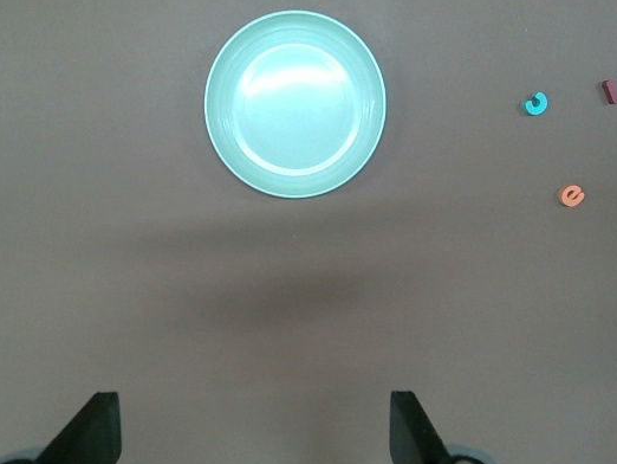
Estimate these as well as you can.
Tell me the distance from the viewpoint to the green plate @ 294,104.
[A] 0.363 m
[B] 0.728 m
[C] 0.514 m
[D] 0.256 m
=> [C]
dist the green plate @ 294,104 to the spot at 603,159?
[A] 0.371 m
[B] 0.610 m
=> [A]
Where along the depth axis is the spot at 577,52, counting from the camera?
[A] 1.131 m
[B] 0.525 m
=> [B]
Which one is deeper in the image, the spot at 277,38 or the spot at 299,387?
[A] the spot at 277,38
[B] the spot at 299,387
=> [B]
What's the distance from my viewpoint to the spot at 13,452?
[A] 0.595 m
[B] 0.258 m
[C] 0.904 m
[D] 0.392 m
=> [A]
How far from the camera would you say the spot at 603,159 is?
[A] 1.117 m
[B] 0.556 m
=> [B]
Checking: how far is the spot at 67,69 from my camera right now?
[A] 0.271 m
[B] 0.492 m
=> [B]
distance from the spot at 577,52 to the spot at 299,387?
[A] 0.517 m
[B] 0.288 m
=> [A]
